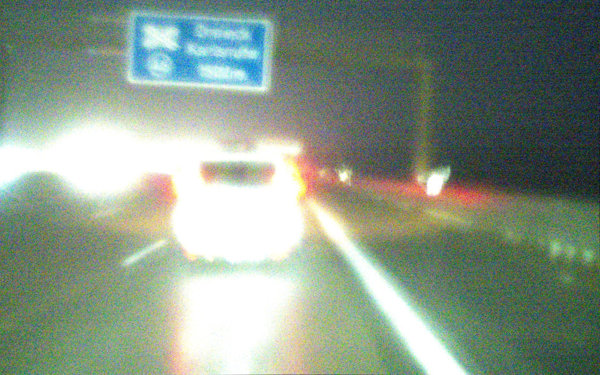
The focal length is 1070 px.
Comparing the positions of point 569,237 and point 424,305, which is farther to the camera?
point 569,237

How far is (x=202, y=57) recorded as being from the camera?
4591 centimetres

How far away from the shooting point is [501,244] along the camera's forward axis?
73.6 ft

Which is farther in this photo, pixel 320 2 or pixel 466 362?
pixel 320 2

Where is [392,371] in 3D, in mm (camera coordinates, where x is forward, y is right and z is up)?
(8272, 727, -1438)

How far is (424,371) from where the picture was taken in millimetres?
8470

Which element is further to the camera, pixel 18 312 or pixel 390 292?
pixel 390 292

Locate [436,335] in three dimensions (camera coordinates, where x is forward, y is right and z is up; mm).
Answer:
(9784, 1264, -1381)

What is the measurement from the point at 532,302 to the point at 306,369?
5226mm

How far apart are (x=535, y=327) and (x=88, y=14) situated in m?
37.9

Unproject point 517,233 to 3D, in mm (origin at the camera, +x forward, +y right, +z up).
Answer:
(22817, 4668, -1058)

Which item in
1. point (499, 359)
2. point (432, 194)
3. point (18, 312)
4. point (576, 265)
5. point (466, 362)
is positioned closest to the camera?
point (466, 362)

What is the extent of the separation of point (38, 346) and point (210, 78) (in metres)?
37.2

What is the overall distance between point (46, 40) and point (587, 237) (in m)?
33.8

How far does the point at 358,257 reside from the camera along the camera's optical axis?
19.3 metres

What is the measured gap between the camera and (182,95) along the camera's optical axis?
45.9 metres

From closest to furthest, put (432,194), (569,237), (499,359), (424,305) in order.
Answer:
(499,359), (424,305), (569,237), (432,194)

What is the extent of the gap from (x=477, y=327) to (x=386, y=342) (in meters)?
1.34

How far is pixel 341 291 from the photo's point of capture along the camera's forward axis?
44.2 ft

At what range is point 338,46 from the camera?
46013mm

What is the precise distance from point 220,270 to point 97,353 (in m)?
5.76

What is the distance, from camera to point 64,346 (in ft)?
30.3

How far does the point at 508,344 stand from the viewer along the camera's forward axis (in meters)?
9.58
